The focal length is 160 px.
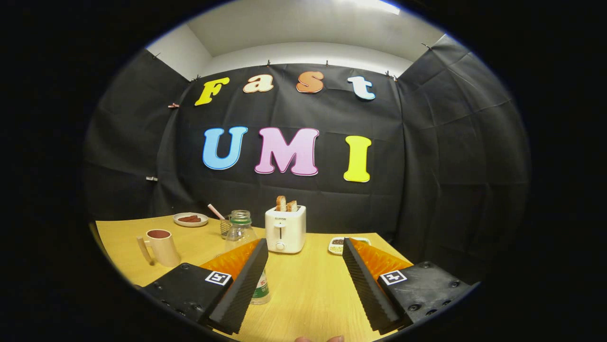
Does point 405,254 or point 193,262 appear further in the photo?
point 405,254

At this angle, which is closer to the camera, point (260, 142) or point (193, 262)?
point (193, 262)

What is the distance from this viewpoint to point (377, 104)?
2.881ft

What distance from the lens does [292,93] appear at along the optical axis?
91.7cm

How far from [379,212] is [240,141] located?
0.96 meters

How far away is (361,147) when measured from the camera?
851mm

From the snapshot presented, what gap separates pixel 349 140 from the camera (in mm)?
858

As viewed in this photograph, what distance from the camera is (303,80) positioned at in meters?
0.94

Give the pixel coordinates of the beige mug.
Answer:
[161, 247]

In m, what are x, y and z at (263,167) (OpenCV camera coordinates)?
(-0.242, -0.063, 0.848)

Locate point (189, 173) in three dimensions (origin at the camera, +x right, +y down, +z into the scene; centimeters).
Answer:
(-82.4, -3.3, 87.0)

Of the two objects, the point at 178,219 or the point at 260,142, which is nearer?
the point at 178,219

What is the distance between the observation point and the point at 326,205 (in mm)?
821

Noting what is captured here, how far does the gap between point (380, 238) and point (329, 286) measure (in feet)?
1.35

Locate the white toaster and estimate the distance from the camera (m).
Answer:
(285,229), 0.452 m

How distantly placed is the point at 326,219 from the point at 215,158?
0.80 metres

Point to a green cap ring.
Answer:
(240,221)

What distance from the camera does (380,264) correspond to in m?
0.08

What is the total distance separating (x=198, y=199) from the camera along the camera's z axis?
0.86 metres

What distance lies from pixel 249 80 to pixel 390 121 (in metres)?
1.10

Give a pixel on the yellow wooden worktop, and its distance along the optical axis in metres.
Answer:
(308,289), 0.264 metres
